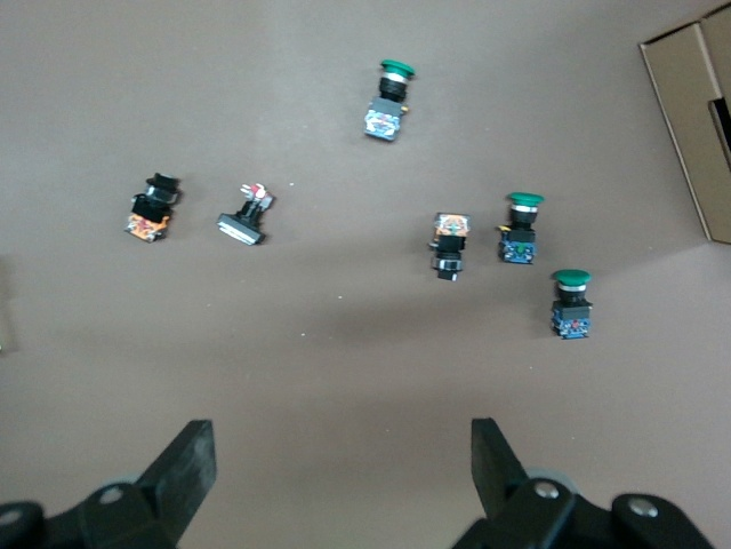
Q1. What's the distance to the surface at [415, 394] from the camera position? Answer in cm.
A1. About 57.0 cm

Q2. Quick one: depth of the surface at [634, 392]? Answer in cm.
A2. About 56.5 cm

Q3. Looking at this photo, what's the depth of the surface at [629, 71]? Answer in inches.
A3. About 18.9 in

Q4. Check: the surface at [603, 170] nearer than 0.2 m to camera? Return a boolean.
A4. False

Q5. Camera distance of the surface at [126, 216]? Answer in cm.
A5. About 52.4 cm

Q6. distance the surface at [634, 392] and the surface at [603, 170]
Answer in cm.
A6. About 28.7 cm

